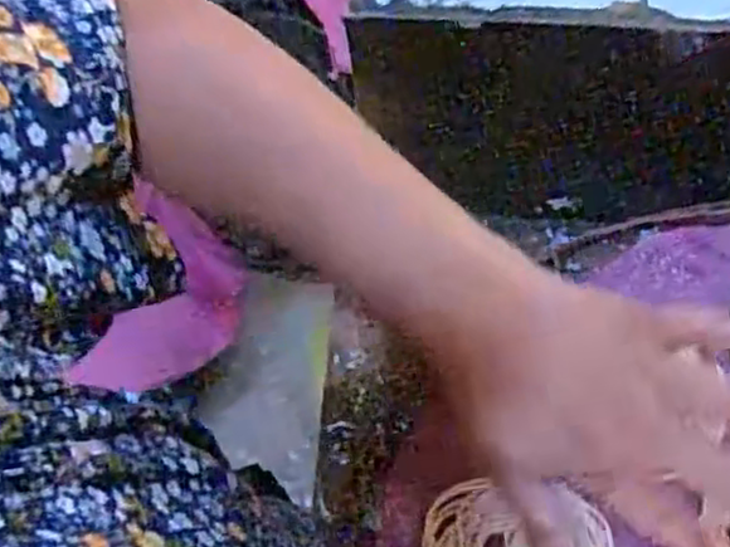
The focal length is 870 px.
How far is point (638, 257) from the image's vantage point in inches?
16.00

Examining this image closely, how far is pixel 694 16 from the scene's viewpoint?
0.41m

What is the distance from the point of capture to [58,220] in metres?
0.33

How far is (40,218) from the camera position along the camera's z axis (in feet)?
1.04

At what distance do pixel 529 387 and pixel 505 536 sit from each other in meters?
0.08

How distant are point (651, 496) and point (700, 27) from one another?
226 millimetres

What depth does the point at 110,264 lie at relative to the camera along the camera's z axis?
339mm

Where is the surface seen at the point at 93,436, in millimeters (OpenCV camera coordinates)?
(-89, 54, 293)

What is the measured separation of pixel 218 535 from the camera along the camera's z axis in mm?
313

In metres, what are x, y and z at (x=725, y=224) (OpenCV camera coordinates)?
(0.170, -0.023, 0.404)

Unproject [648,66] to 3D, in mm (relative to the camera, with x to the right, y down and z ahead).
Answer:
(135, -99, 413)

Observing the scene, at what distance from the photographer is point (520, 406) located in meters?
0.32

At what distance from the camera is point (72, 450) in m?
0.28

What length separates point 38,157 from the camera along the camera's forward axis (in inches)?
11.83

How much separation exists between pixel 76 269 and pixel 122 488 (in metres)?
0.08

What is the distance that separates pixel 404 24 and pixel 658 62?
123mm
